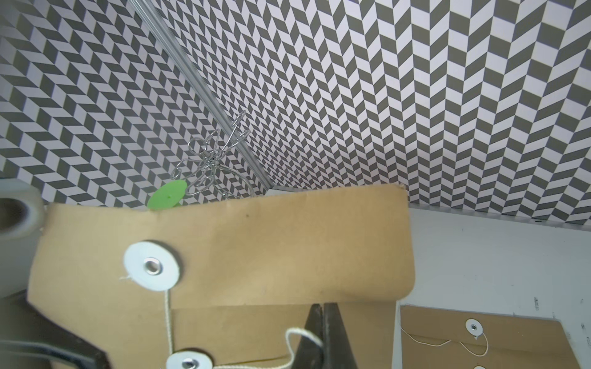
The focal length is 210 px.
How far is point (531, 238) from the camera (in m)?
0.413
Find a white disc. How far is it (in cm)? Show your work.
Position in the image: (150, 263)
Edges: (124, 252), (178, 279)
Size in the image = sqrt((178 - 124)^2 + (279 - 252)^2) = 60 px
Actual size ≈ 2.6 cm
Depth = focal length * actual size / size in the image = 210 * 2.6 / 60 = 9.1 cm
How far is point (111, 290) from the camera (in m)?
0.103
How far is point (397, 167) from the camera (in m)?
0.505
